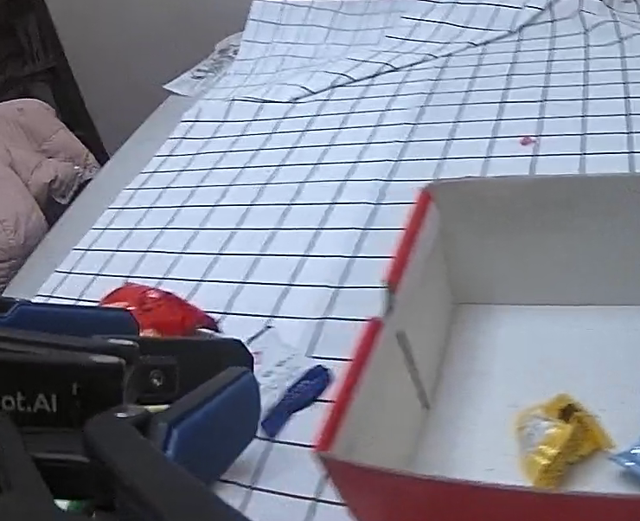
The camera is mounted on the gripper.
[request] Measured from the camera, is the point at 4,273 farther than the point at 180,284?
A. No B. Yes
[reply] B.
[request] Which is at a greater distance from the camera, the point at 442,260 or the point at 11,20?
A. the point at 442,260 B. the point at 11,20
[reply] B.
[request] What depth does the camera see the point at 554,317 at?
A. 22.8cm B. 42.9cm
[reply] B.
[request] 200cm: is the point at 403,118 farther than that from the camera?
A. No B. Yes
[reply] A.
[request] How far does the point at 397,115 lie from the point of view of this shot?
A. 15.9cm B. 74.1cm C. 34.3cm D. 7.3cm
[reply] B.
